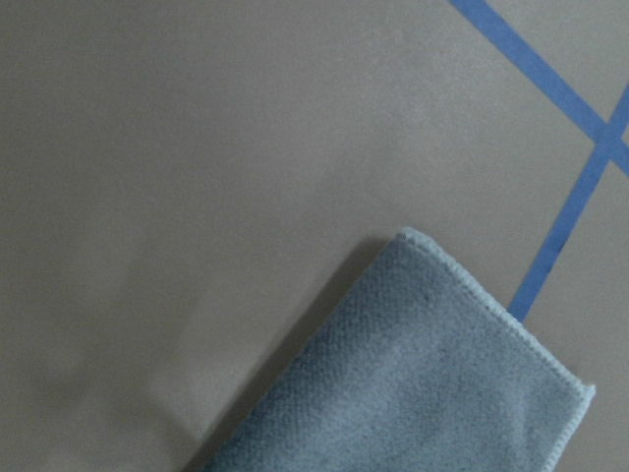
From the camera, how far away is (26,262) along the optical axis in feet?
0.450

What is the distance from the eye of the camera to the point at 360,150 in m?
0.168

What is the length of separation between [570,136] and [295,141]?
0.115 metres

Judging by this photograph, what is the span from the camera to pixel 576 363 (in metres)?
0.212

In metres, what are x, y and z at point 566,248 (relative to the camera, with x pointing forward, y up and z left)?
(0.203, -0.005, -0.089)

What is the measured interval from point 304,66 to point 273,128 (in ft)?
0.075

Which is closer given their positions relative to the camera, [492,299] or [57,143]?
[57,143]

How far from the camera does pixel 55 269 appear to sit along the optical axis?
0.458 ft

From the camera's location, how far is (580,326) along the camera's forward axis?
8.30 inches

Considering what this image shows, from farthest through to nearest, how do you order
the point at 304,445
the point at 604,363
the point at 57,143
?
the point at 604,363 → the point at 304,445 → the point at 57,143

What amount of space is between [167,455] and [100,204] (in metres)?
0.083

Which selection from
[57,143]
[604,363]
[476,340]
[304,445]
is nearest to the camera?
[57,143]

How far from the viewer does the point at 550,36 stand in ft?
0.624

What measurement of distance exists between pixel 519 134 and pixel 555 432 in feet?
0.416

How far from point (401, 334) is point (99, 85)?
125 millimetres

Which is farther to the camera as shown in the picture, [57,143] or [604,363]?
[604,363]

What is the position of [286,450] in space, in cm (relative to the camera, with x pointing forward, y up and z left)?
(16.2, -7.2, 2.3)

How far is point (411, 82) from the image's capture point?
17.2 cm

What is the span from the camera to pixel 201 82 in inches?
5.86

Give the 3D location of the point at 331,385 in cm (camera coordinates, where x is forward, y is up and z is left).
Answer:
(16.6, -5.1, 0.8)

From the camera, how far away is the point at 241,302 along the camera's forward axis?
159mm

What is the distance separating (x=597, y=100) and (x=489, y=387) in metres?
0.127
